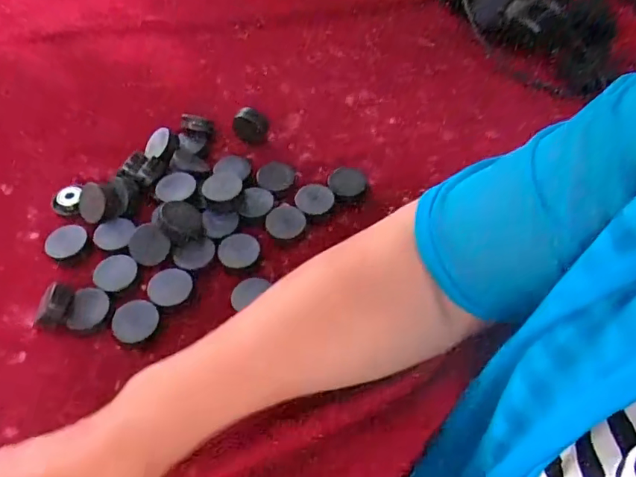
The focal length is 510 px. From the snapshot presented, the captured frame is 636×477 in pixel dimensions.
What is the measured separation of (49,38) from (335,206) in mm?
273

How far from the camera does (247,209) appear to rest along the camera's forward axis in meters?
0.42

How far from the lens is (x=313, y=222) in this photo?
419 millimetres

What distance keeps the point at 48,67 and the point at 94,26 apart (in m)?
0.08

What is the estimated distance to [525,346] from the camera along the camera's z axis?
272 millimetres

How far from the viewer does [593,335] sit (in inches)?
9.40

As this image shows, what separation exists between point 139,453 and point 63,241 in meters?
0.21

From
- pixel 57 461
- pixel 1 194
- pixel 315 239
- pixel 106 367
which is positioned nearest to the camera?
pixel 57 461

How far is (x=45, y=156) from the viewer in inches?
18.38

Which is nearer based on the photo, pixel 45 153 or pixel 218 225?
pixel 218 225

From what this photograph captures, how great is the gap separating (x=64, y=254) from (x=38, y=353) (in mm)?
85

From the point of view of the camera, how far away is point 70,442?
27.0 centimetres

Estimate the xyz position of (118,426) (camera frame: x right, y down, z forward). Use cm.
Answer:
(-10.8, 10.2, 27.7)

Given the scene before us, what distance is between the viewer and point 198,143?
46.8 cm

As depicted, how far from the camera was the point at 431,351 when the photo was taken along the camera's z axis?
0.34 meters

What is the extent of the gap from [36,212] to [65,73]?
0.403ft

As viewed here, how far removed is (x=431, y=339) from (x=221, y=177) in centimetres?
22.1

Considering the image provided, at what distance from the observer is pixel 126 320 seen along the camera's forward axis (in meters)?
0.37

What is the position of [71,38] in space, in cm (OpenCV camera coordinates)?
(-20.0, -16.3, 41.5)

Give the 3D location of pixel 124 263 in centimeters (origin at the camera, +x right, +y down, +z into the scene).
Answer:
(-14.9, 1.9, 39.1)

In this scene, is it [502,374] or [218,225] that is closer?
[502,374]

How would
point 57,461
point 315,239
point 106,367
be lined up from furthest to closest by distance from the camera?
point 315,239 > point 106,367 > point 57,461

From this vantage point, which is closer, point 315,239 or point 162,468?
point 162,468
